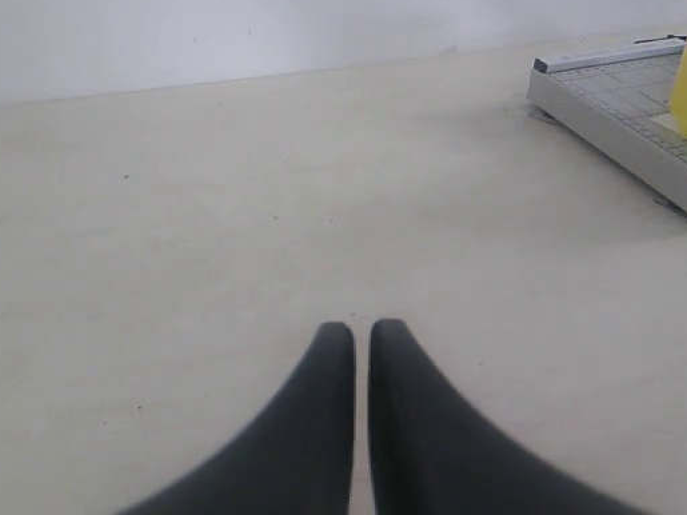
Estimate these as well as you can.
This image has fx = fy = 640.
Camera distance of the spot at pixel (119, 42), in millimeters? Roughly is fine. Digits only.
603
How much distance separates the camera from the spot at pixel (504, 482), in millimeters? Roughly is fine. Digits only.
72
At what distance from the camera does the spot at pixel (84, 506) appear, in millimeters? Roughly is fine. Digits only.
291
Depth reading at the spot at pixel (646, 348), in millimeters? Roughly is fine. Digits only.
363
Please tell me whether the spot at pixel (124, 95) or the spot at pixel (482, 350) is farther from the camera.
spot at pixel (124, 95)
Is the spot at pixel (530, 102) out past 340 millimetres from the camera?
Yep
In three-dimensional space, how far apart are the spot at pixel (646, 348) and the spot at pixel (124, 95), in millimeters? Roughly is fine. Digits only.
506
